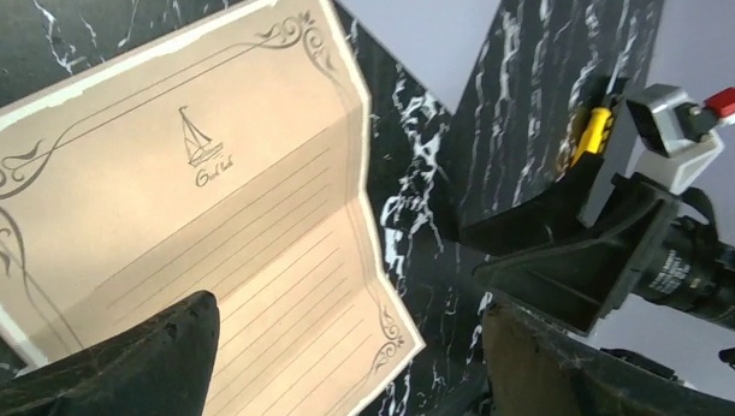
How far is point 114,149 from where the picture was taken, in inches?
7.6 inches.
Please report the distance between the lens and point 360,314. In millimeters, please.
340 millimeters.
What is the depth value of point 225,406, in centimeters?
27.0 centimeters.
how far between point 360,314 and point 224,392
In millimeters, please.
105 millimeters.
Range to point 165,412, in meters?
0.105 meters.
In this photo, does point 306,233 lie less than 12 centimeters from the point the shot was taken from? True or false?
False.
